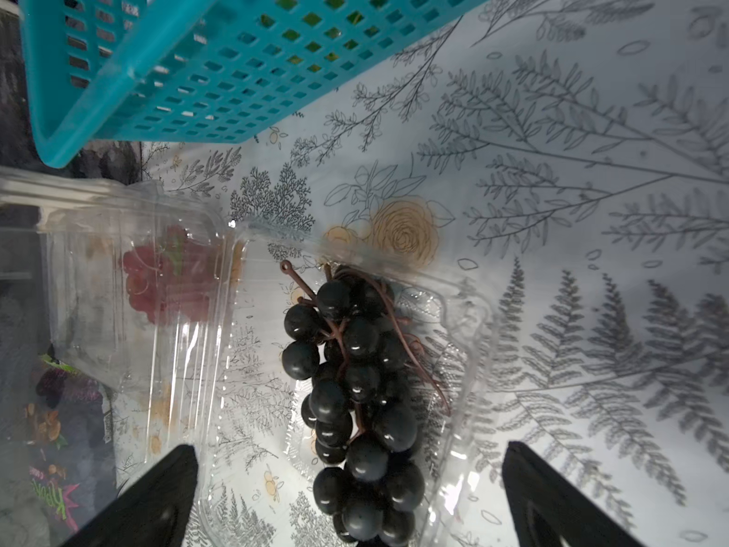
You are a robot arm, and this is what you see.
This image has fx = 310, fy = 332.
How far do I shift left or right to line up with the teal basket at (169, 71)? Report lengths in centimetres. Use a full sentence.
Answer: Laterally, the teal basket at (169, 71) lies away from the gripper tips by 7.1 cm left.
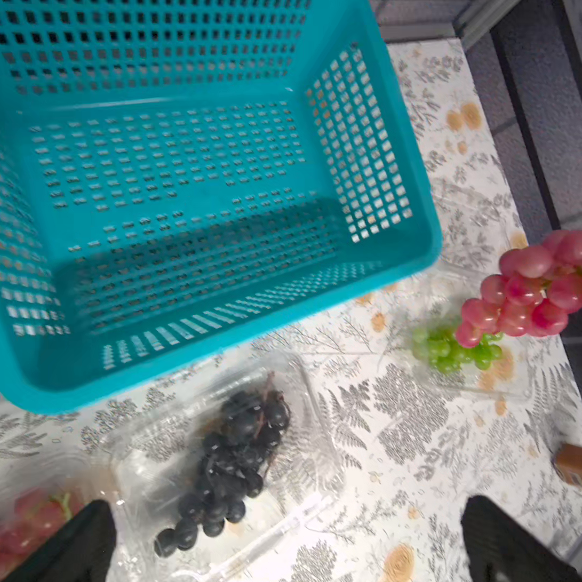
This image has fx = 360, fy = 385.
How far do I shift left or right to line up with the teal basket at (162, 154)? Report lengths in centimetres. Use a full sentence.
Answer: Laterally, the teal basket at (162, 154) lies away from the gripper tips by 11.4 cm left.
